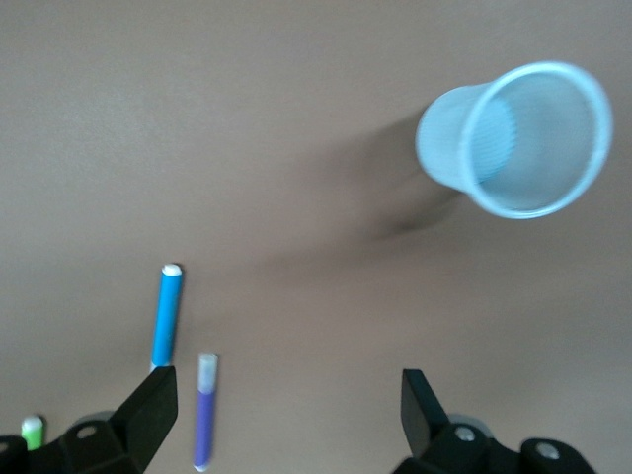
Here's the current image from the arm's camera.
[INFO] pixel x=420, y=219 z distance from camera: 335 mm
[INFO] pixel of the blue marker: x=167, y=316
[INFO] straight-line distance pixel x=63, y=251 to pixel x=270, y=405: 240 mm
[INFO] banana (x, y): Banana not found
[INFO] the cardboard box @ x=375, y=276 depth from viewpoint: Can't see any cardboard box
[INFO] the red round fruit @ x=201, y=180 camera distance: No red round fruit in view
